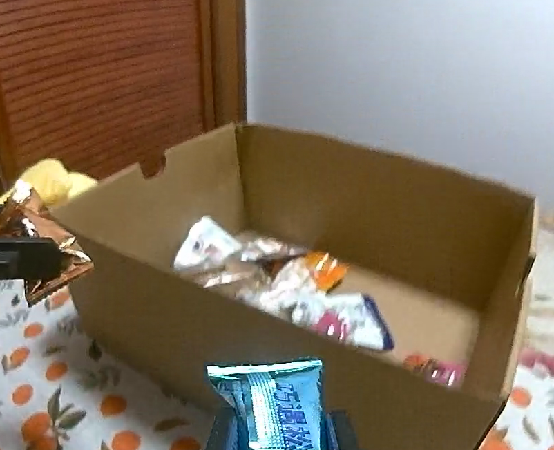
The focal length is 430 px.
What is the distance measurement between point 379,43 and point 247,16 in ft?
2.472

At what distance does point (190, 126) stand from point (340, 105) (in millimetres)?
1092

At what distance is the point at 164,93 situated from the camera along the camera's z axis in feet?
3.773

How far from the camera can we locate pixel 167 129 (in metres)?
1.205

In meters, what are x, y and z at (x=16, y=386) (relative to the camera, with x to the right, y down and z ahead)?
(-0.215, 0.121, 0.283)

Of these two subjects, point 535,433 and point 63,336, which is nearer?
point 535,433

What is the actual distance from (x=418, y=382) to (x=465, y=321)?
23.3 cm

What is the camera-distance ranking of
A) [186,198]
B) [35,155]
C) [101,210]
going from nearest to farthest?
[101,210]
[186,198]
[35,155]

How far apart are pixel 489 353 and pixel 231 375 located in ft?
0.592

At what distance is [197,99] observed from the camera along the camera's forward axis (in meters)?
1.279

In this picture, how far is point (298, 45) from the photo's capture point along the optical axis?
211.2cm

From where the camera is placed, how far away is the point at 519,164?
5.821 feet

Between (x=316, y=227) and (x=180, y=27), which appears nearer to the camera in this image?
(x=316, y=227)

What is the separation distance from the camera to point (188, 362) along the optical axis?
246 millimetres

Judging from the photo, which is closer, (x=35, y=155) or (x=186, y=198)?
(x=186, y=198)

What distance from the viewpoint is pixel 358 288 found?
1.287 ft

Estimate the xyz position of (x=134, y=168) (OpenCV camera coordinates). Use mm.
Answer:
(-118, -51, 342)

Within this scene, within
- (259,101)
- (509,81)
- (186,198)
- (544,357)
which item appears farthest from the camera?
(259,101)

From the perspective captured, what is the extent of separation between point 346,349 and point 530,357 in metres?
0.688

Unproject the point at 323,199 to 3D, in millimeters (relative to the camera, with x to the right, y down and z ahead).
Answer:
(46, -26, 422)

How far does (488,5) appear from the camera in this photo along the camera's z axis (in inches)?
60.70

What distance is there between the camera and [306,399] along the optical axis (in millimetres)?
112

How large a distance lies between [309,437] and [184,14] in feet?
4.116
